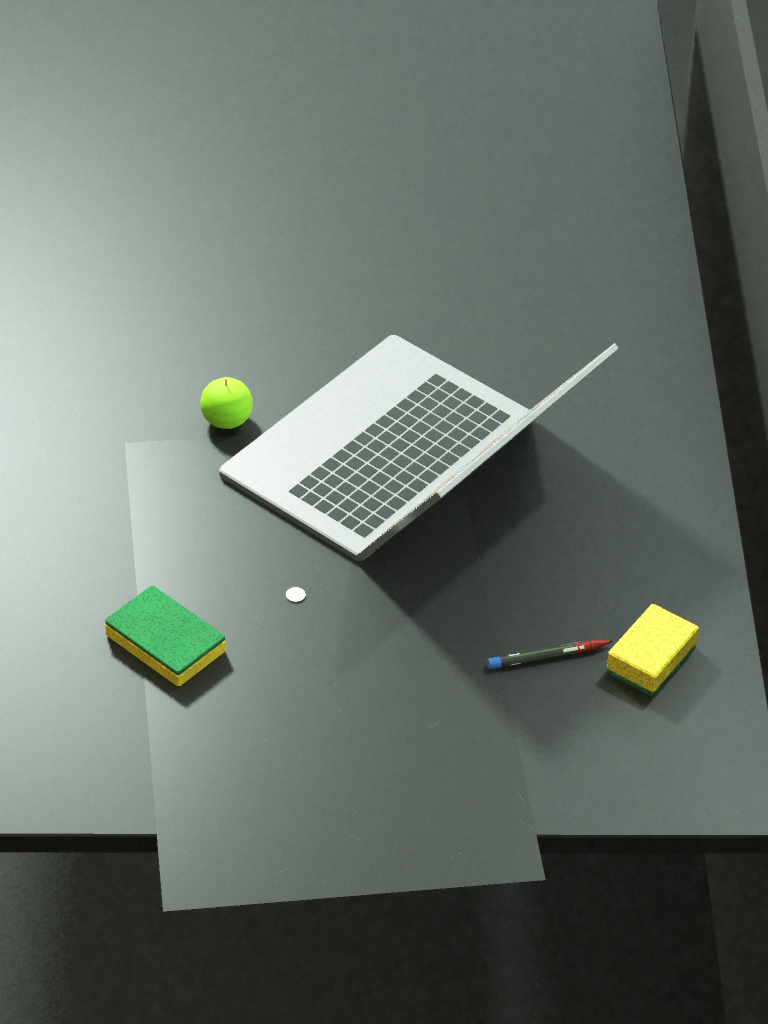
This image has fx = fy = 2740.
the laptop at (381, 445) range from camera: 3.12 m
distance camera to the sponge at (165, 635): 2.88 m
pixel (673, 914)/pixel (368, 511) farther from lens: pixel (673, 914)
pixel (162, 127)-pixel (148, 629) closer to camera: pixel (148, 629)
the marker at (545, 653) camera depth: 2.90 m
